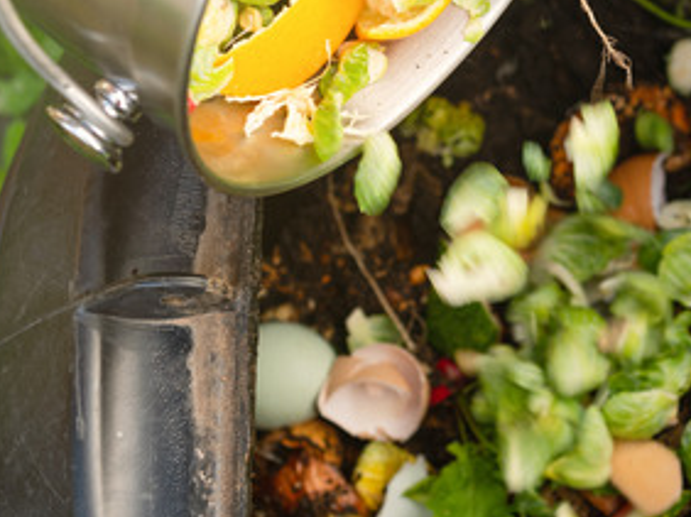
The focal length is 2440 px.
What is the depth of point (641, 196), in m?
1.005
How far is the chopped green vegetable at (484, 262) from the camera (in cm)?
91.3
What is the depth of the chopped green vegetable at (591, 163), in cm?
92.7
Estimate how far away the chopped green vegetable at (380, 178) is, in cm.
85.6
